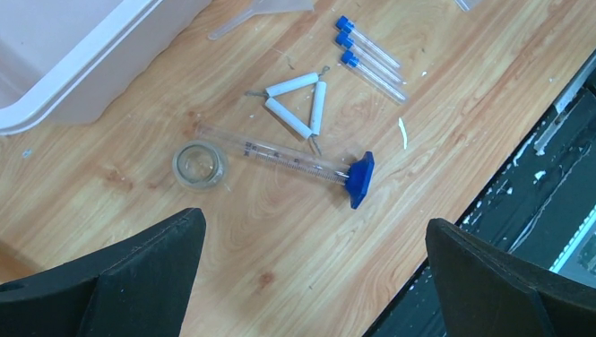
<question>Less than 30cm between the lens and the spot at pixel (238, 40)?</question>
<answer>No</answer>
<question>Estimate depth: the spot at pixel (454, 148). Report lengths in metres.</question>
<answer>The spot at pixel (454, 148) has a depth from the camera of 0.422m.</answer>
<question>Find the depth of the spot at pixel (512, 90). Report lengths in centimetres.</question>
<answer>The spot at pixel (512, 90) has a depth from the camera of 43.7cm.</answer>
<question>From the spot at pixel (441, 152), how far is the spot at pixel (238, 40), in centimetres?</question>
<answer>In the real scene, the spot at pixel (441, 152) and the spot at pixel (238, 40) are separated by 24.5cm, point to point.</answer>
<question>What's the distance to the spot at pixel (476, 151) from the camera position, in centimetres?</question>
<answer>Seen from the camera, the spot at pixel (476, 151) lies at a depth of 42.5cm.</answer>
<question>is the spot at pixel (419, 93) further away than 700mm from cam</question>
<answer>No</answer>
